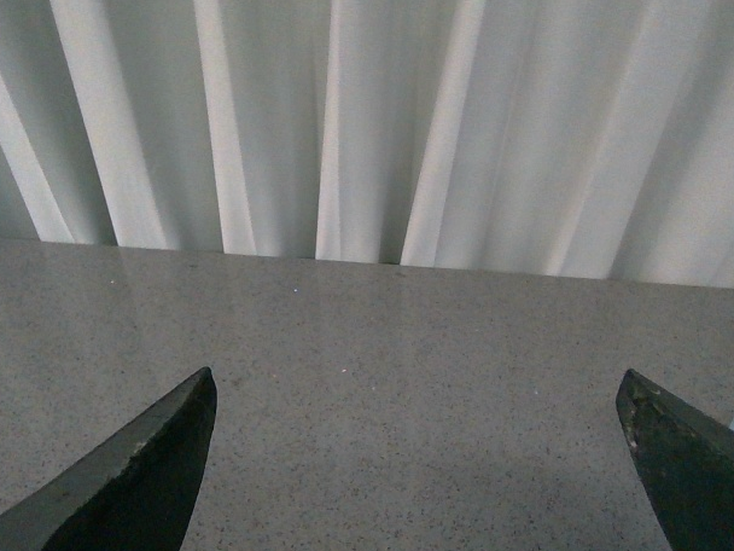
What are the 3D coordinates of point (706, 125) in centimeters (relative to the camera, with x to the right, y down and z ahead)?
(39.2, -17.3, 55.4)

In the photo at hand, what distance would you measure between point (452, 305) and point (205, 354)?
0.973 feet

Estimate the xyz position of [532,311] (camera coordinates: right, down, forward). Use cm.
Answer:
(20.6, 4.4, 59.7)

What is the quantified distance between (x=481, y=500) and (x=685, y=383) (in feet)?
0.903

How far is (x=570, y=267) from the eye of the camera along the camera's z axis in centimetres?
65.7

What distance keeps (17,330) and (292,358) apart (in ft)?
1.045

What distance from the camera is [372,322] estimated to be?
56.8cm

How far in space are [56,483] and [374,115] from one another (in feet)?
1.765

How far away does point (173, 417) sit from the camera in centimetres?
8.0

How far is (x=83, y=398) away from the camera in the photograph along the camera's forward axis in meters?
0.450

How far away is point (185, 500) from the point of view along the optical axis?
86 mm

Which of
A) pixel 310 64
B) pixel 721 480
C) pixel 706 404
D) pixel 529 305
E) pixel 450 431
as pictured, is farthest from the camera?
pixel 529 305

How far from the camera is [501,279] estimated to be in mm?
660

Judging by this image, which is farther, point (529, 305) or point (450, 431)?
point (529, 305)

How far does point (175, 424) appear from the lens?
8.0cm

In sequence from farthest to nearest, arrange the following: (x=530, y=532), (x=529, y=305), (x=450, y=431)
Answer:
(x=529, y=305) → (x=450, y=431) → (x=530, y=532)

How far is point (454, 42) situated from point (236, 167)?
289mm

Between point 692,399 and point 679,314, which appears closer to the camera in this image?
point 692,399

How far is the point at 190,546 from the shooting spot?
33.2cm

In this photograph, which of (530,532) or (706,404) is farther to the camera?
(706,404)

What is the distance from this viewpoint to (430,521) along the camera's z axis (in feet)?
1.157

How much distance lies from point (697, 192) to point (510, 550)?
499mm

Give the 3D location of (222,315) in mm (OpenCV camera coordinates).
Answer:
(-171, 48, 569)
